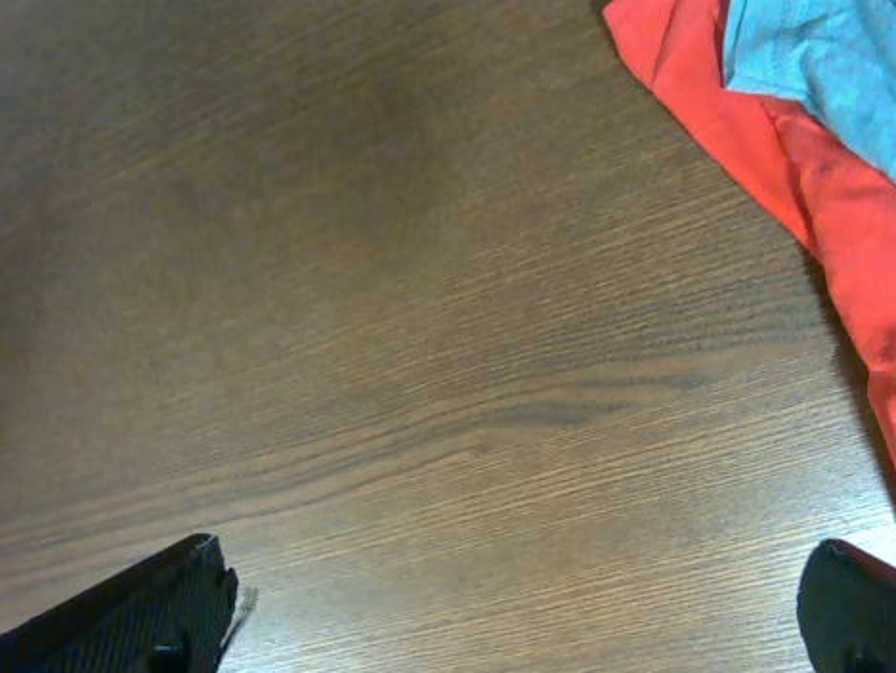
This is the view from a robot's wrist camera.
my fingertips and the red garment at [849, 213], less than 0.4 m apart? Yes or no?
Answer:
Yes
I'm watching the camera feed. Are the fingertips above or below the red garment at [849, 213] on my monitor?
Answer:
Below
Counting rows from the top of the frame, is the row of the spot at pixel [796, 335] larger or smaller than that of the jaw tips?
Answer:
Smaller
